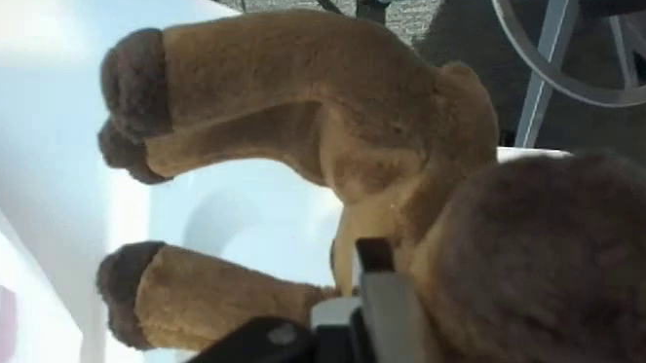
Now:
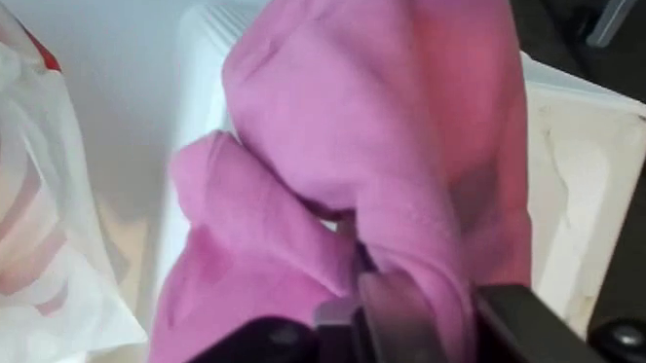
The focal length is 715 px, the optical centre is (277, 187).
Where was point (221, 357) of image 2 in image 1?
on the gripper
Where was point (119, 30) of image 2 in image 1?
[41, 176]
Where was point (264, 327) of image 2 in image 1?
on the gripper
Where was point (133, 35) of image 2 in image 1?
[57, 179]
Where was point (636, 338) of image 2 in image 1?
on the gripper
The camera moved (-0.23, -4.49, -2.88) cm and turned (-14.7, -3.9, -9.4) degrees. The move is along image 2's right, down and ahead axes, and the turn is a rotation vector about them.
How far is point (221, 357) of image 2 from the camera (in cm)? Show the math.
Match in image 1: it moves with the camera, so can't triangulate
Estimated depth ≈ 11.0 cm
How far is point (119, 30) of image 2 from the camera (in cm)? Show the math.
Match in image 1: (41, 176)
Lens distortion: small
Without the rotation = (41, 176) rotated by (14.7, 3.9, 9.4) degrees = (105, -46)
Parallax in y = -46 - 30 = -76 px
Pixels from centre = -46 - 187 = -233 px
Depth = (focal length × move down - pixels from centre × move ahead) / parallax = (715 × (-4.49) - (-233) × (-2.88)) / (-76) = (-3210.35 - 671.04) / (-76) = -3881.39 / (-76) = 51.1 cm
